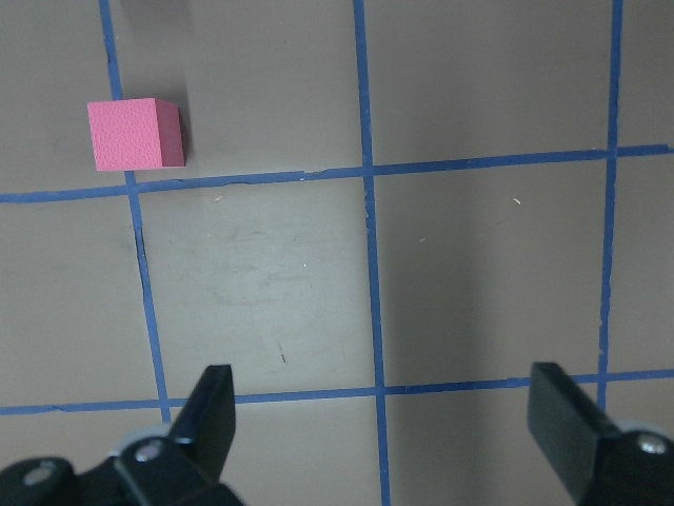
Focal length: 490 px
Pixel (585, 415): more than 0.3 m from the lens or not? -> no
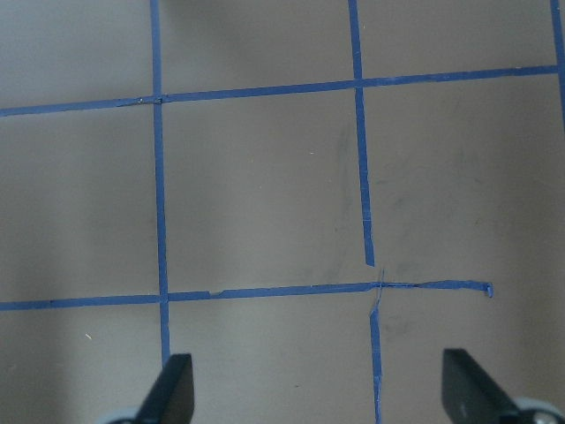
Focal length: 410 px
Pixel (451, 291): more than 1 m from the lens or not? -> no
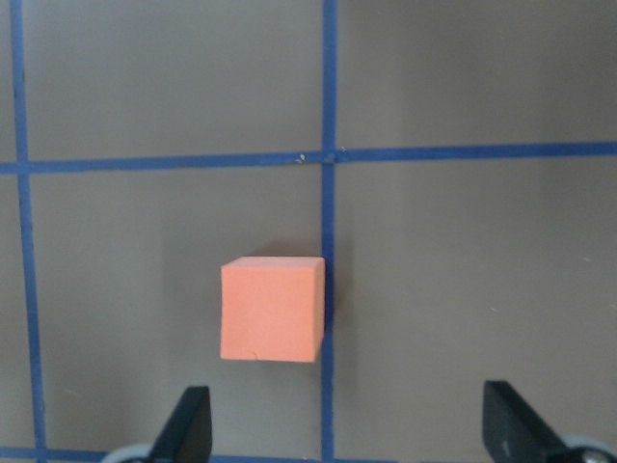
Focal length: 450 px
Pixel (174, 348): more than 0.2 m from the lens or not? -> yes
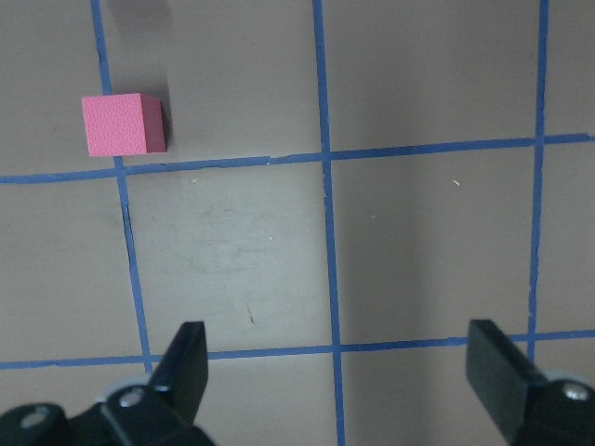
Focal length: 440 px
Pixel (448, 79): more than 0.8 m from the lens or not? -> no
